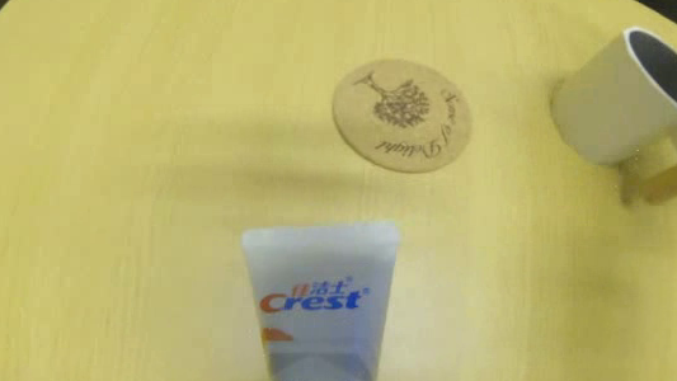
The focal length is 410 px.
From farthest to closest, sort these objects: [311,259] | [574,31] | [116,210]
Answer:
[574,31], [116,210], [311,259]

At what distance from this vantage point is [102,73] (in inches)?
10.78

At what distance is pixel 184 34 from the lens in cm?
29.0

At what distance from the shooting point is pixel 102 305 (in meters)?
0.22

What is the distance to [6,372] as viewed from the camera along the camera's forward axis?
0.605ft

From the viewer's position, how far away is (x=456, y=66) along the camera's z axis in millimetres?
306

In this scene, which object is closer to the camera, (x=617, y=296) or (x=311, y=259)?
(x=311, y=259)

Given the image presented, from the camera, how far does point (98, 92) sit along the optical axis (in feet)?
0.88

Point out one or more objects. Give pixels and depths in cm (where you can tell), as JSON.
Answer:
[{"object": "pale wood-grain desk", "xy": [111, 282], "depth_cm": 22.3}, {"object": "smooth white cup", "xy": [625, 111], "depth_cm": 22.9}, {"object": "round engraved coaster", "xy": [402, 114]}]

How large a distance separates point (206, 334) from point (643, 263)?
0.34 m

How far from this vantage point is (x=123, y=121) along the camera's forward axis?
0.26 metres

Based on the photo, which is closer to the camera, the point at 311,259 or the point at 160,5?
the point at 311,259

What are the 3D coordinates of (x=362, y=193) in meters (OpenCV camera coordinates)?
(0.015, 0.002, 0.260)

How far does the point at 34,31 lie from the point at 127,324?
33.2 cm

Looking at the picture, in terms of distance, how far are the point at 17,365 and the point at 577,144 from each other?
1.506ft

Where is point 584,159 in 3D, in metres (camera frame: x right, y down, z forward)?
(0.202, -0.038, 0.293)

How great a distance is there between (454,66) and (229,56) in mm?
172

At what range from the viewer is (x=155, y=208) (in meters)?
0.24
